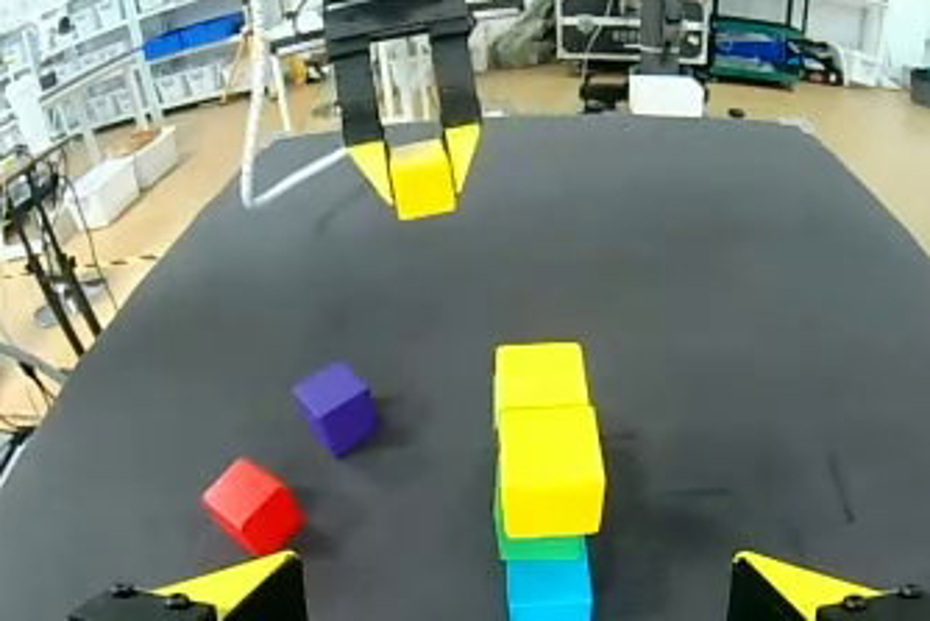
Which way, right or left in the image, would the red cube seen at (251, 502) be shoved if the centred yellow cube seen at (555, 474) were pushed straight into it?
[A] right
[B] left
B

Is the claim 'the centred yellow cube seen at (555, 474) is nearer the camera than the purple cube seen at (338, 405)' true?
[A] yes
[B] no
A

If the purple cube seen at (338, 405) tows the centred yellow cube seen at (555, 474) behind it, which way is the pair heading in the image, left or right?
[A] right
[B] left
B

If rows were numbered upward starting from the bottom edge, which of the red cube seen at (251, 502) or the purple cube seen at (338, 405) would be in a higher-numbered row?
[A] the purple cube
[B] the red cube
A

